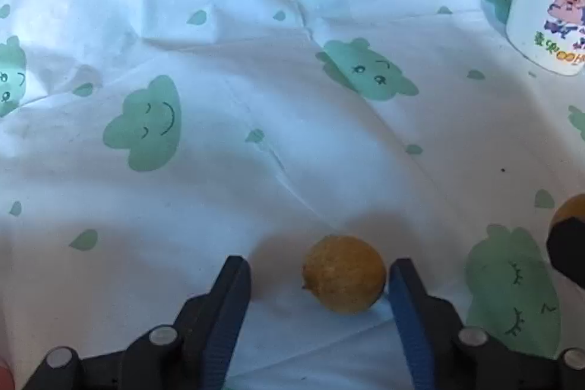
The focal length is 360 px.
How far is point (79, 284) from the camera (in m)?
0.113
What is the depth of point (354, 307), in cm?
10.7
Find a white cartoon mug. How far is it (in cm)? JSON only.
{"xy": [563, 9], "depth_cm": 18.8}
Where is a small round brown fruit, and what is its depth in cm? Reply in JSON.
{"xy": [344, 273], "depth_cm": 10.5}
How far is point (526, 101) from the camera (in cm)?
19.9
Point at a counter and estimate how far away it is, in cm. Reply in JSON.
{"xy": [222, 102], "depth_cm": 17.6}
